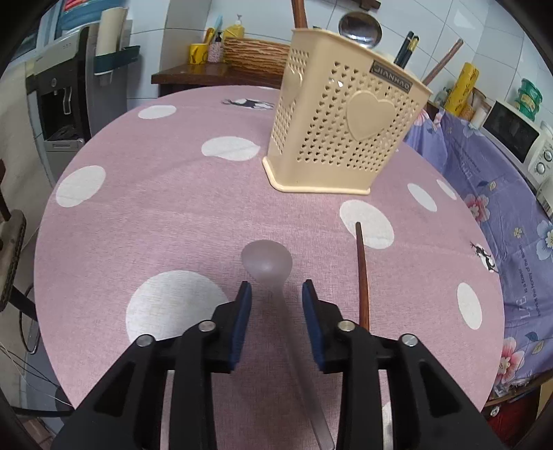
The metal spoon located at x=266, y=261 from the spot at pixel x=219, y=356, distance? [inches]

About 3.7 inches apart.

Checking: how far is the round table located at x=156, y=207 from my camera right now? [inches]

It's roughly 6.3 inches from the lens.

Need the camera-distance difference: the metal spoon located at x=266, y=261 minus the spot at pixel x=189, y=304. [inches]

Roughly 1.3 inches.

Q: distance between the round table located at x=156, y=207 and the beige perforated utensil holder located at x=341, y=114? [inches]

6.9 inches or so.

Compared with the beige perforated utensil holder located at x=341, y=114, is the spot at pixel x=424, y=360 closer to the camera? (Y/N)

Y.

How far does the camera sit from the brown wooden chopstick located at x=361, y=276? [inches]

It's about 6.5 inches away.

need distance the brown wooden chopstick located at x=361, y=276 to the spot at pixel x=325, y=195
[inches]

Estimated: 3.9 inches.

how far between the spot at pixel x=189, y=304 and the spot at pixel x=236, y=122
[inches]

The distance is about 11.0 inches.

